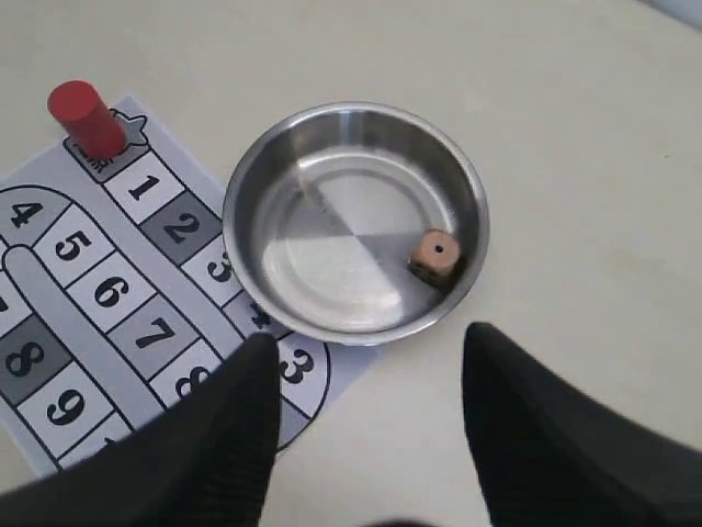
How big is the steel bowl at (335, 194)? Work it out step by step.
Actual size: about 18.3 cm
Edge pixels: (223, 223), (488, 223)
Size in the image = 488 - 223 = 265 px
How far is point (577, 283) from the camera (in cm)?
39.9
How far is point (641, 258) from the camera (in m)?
0.408
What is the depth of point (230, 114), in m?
0.448
